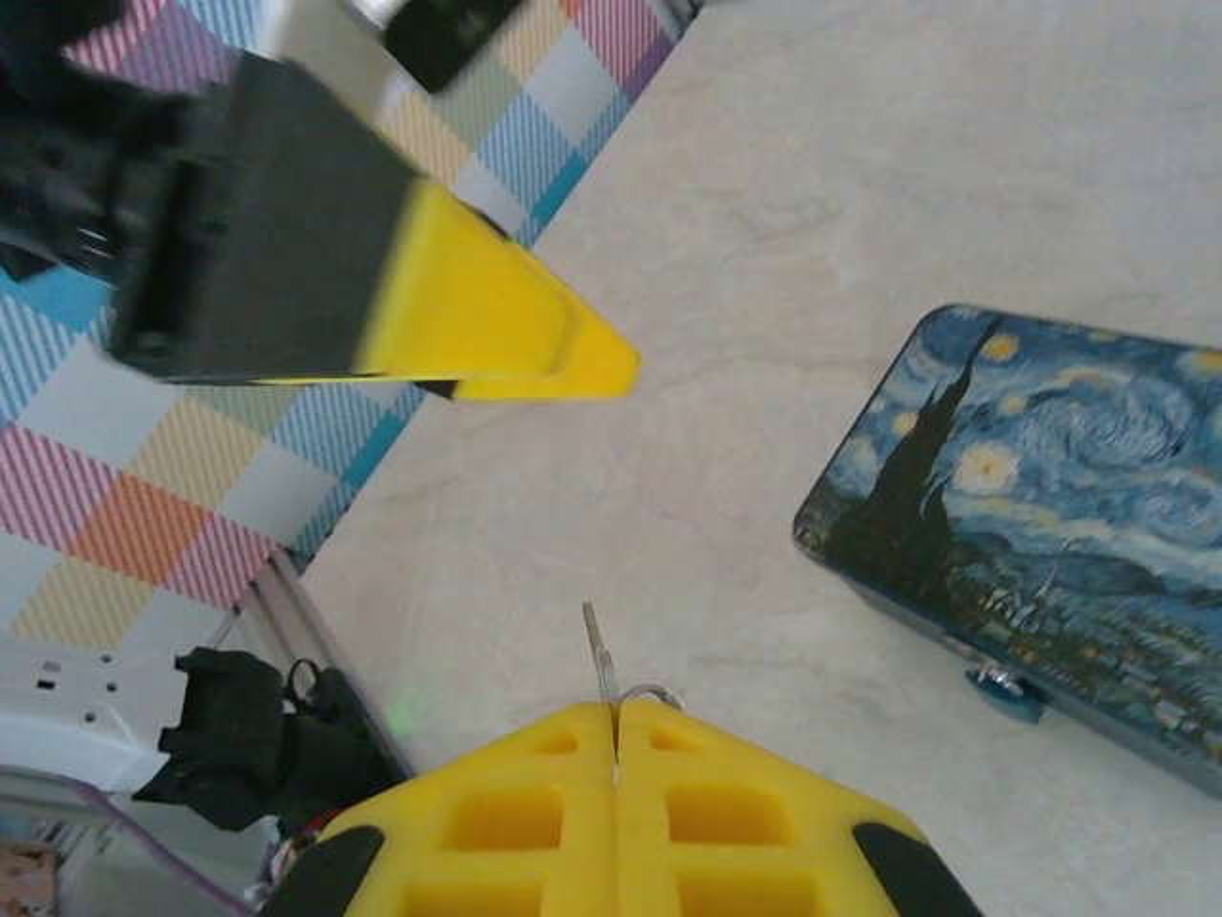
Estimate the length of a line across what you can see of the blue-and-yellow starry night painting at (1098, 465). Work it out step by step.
Real size ≈ 12.7 cm
Endpoints: (1000, 657), (1162, 343)
Size in the image = √((1162 − 1000)² + (657 − 343)²) = 353 px
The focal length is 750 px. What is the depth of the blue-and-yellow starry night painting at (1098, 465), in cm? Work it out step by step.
Depth = focal length × real size / size in the image = 750 × 12.7 / 353 = 27.0 cm
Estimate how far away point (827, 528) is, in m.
0.31
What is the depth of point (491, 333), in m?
0.14
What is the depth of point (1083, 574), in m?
0.25
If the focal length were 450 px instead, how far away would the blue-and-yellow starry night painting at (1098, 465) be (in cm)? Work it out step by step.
Depth = focal length × real size / size in the image = 450 × 12.7 / 353 = 16.2 cm
